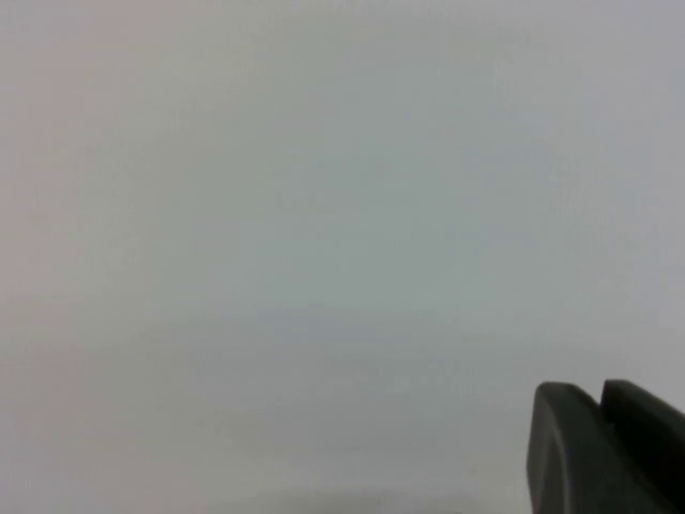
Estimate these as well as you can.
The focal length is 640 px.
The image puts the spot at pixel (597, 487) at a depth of 0.078 metres.
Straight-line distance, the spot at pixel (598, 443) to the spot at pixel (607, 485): 0.010 metres.
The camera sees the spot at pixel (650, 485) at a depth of 0.079 metres.
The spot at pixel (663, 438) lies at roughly 0.092 metres from the camera.
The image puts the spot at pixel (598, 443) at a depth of 0.088 metres.
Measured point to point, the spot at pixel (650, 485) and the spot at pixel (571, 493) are 0.010 metres apart.
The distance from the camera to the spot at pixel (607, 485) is 0.078 metres.
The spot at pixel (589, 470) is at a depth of 0.082 metres.
